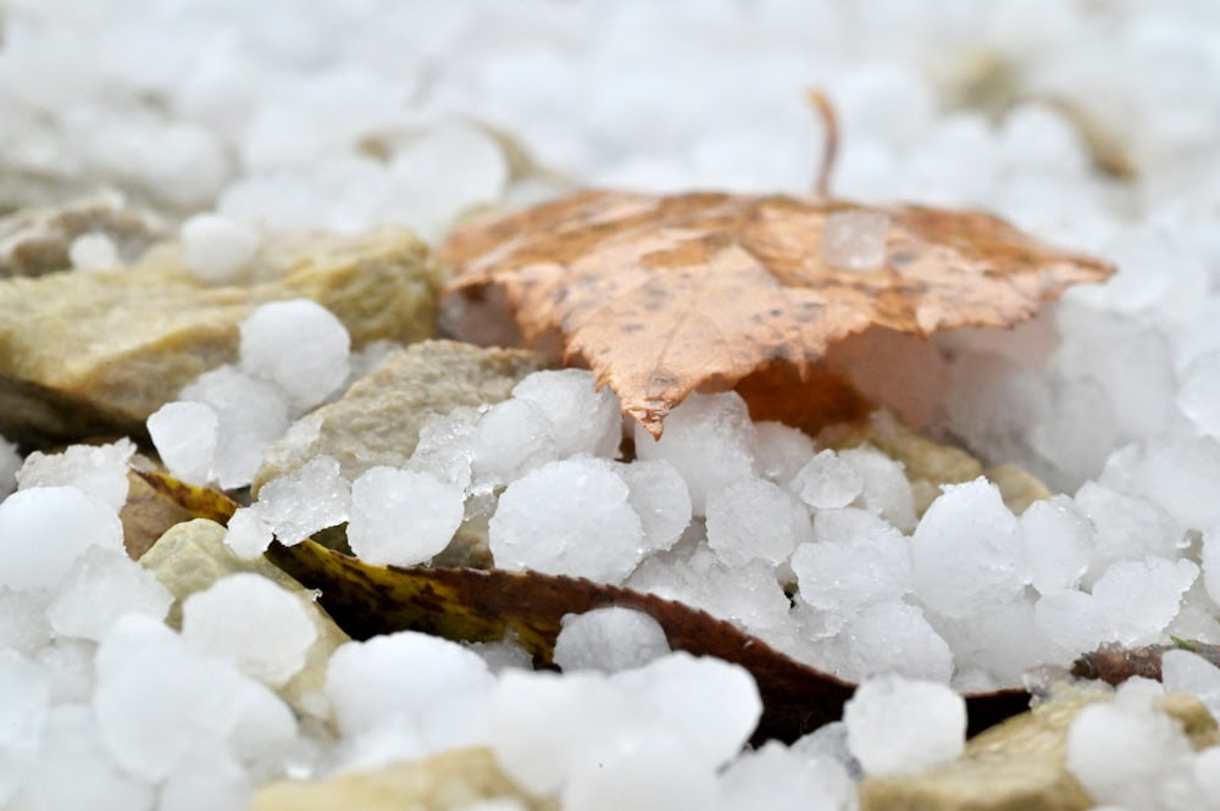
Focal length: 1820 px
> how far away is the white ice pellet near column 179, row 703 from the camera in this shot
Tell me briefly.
4.0 inches from the camera.
